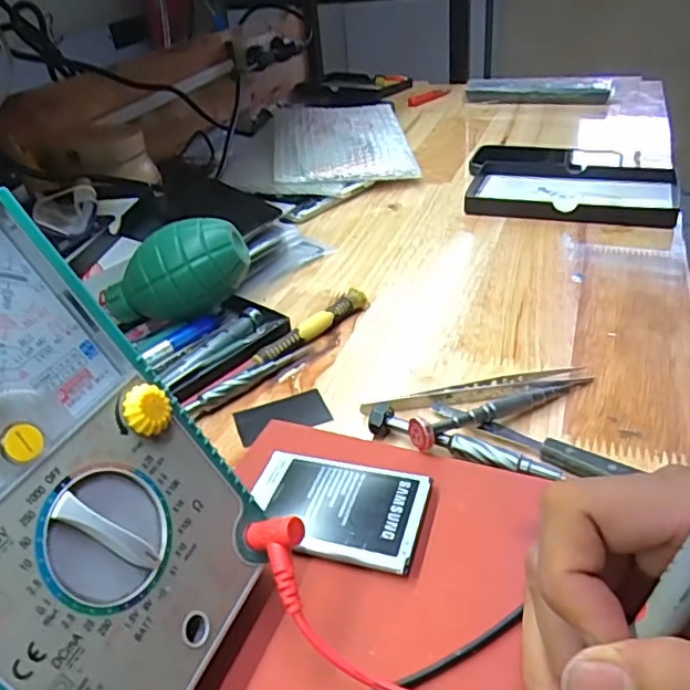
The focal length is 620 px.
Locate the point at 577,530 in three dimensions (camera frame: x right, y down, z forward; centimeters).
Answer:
(6.4, 5.1, 16.9)

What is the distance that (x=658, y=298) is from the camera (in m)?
0.433

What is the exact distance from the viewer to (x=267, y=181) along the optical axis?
2.056 ft

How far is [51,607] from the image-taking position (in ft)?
0.569

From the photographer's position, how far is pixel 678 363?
0.365 metres

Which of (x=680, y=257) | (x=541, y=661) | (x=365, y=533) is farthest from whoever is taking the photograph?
(x=680, y=257)

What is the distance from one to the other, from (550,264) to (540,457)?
0.719 ft

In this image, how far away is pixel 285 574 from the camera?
219 mm

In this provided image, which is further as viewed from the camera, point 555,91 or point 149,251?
point 555,91

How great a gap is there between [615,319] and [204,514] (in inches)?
12.06

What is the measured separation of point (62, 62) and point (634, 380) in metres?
0.625

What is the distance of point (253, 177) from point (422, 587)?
0.489m

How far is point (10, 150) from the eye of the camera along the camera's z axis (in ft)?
1.826

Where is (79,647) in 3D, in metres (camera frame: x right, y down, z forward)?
(-0.076, 0.086, 0.176)

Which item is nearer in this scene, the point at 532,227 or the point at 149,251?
the point at 149,251

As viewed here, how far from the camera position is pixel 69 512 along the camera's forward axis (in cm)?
18.2

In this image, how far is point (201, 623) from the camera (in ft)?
0.684

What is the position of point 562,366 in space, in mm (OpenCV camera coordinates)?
(128, 13, 365)

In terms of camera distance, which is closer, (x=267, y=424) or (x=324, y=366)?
(x=267, y=424)

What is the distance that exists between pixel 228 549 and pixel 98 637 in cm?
5.4

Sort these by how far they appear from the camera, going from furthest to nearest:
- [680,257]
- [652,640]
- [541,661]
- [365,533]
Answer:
[680,257]
[365,533]
[541,661]
[652,640]

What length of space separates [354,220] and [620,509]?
1.466ft

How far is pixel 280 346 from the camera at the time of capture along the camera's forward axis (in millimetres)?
395
